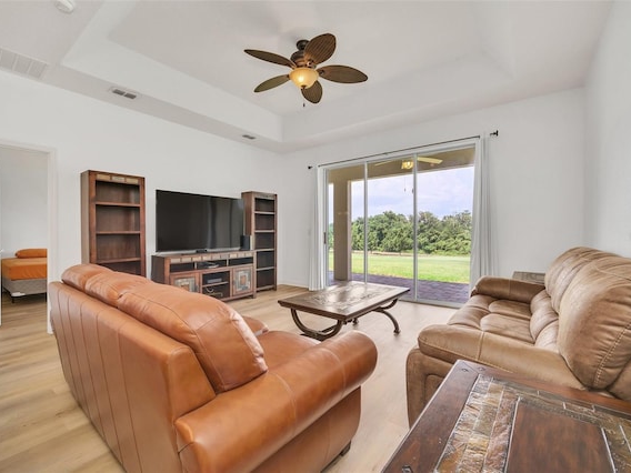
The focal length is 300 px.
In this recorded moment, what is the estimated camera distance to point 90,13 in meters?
2.25

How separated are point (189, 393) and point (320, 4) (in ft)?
10.2

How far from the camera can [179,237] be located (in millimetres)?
4219

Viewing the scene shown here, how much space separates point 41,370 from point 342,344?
8.62 feet

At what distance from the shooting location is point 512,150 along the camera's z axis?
3.80m

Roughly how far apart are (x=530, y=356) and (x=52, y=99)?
4694 millimetres

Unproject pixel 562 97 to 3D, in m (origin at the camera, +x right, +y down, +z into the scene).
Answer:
(2.86, -1.61, 3.49)

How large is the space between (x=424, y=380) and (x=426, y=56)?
3.56 meters

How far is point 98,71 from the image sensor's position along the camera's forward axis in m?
3.09

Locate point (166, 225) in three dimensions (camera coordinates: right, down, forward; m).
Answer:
(-2.04, -0.14, 4.07)

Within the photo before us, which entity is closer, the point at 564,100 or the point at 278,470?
the point at 278,470

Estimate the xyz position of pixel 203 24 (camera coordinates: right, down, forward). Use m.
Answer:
(-1.09, -2.06, 2.91)

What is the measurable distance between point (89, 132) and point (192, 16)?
6.28ft

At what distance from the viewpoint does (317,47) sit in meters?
2.46

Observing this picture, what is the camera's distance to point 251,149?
549cm

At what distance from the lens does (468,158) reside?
13.8 ft

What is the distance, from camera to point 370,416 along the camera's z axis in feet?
5.98

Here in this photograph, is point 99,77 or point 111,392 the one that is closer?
point 111,392

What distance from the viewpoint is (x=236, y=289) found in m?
4.60

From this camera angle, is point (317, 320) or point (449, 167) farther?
point (449, 167)

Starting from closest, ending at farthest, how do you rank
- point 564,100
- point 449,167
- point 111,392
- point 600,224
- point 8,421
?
point 111,392 → point 8,421 → point 600,224 → point 564,100 → point 449,167

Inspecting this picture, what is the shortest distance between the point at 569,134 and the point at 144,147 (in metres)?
5.27

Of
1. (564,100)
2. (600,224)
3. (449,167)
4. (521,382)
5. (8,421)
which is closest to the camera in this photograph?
(521,382)
